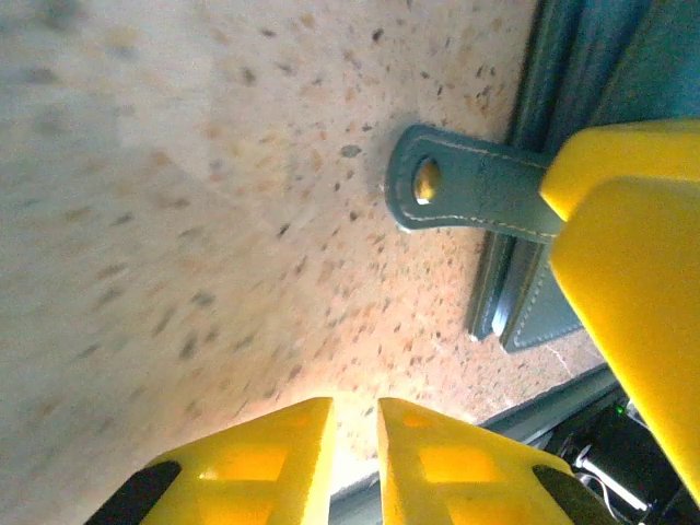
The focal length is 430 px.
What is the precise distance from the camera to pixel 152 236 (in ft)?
0.21

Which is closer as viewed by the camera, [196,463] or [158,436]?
[196,463]

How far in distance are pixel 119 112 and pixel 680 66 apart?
0.12 m

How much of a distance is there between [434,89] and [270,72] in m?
0.04

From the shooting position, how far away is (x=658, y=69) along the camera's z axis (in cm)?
9.3

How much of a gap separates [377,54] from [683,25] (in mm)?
69

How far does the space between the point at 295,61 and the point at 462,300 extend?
0.307 feet

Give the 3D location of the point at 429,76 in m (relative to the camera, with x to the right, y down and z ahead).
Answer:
(0.016, -0.037, 0.085)

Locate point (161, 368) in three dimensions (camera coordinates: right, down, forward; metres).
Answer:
(-0.034, 0.019, 0.077)

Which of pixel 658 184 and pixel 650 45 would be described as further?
pixel 650 45

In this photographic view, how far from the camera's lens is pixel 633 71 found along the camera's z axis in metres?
0.09

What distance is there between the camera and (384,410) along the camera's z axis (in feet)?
0.26

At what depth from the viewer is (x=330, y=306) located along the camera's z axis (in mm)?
98

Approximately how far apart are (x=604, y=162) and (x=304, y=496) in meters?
0.08

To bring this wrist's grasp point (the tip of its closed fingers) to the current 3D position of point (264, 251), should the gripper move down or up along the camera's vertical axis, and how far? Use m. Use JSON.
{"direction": "up", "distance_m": 0.036}

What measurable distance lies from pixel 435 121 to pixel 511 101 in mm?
27

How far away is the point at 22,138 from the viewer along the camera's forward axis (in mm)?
50

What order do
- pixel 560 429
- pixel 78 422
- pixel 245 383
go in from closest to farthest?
1. pixel 78 422
2. pixel 245 383
3. pixel 560 429

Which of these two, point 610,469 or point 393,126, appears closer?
point 393,126

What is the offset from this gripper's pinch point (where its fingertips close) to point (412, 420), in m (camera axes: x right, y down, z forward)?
(0.010, -0.005, -0.015)

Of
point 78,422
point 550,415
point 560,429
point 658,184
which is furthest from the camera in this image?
point 560,429

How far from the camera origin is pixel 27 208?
5.4 centimetres

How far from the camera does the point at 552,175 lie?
9.2 cm

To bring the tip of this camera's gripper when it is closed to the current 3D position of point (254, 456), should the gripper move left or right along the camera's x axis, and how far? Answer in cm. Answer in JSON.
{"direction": "left", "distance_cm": 1.7}

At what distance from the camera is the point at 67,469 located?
75 millimetres

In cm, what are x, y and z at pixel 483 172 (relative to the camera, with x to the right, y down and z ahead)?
(3.1, -2.1, 9.9)

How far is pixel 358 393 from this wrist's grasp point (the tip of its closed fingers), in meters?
0.03
